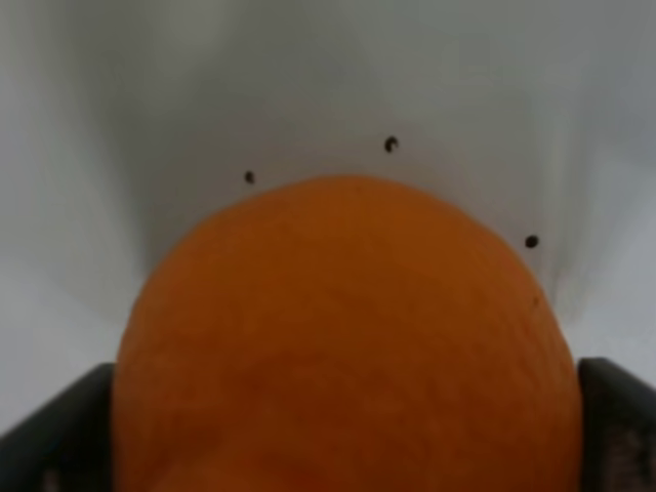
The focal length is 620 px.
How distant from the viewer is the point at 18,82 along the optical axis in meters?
0.14

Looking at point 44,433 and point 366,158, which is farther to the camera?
point 366,158

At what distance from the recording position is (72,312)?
153 mm

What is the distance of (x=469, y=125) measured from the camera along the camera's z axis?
0.13 meters

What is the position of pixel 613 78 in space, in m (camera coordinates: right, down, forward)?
(0.058, -0.035, 0.126)

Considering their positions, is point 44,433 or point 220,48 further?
point 220,48

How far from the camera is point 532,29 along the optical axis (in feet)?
0.41

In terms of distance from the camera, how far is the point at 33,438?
90 millimetres

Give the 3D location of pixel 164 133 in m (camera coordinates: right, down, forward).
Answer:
(-0.036, -0.026, 0.138)

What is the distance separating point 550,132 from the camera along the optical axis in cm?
13.0

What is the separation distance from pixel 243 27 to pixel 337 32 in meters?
0.02

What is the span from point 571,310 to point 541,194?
28 mm

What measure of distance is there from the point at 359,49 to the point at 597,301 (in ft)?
0.25

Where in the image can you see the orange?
[343, 339]

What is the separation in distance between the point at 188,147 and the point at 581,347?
0.329 ft

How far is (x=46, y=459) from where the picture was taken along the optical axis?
92 mm

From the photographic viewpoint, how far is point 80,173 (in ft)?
0.47

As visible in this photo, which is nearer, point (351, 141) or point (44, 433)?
point (44, 433)
